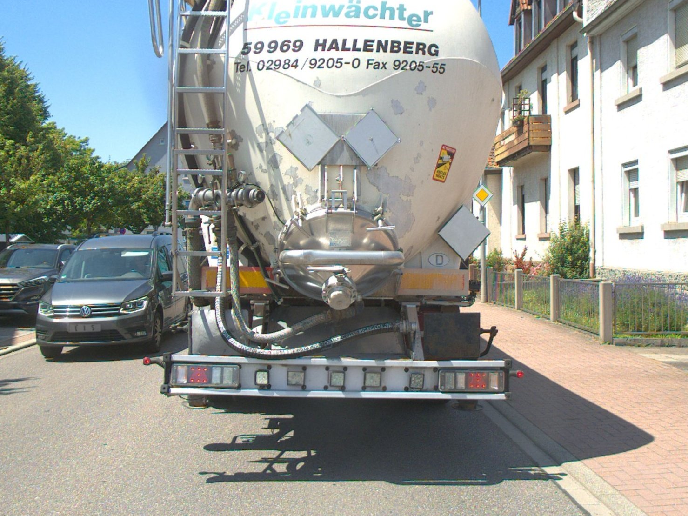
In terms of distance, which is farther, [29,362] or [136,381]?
[29,362]

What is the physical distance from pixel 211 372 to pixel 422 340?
1.49 metres

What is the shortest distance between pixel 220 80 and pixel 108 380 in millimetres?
4983

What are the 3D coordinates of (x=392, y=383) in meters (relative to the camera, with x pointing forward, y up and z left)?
(5.08, -0.81, -0.33)

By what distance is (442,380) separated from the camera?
5112 millimetres

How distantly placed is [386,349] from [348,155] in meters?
1.41

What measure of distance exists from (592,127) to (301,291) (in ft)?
52.9

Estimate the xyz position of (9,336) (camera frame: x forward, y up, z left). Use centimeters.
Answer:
(1366, -137, 612)

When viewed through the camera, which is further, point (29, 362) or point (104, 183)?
point (104, 183)

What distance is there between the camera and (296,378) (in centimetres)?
501

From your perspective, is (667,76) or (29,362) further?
(667,76)

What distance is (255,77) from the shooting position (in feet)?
16.8

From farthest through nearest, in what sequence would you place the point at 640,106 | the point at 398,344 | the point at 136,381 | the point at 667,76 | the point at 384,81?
the point at 640,106, the point at 667,76, the point at 136,381, the point at 398,344, the point at 384,81

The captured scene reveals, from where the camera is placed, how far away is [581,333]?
12460mm

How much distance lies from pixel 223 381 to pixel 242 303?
1.95 feet

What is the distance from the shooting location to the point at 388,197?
507 centimetres

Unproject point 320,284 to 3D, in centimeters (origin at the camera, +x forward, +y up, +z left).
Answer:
(526, -17, 16)

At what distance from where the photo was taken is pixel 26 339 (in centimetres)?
1340

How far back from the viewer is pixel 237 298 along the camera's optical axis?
5.35 m

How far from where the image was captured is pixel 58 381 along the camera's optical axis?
9.30 metres

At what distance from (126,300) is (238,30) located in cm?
692

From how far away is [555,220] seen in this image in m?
23.2

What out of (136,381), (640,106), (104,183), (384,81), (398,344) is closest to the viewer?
(384,81)
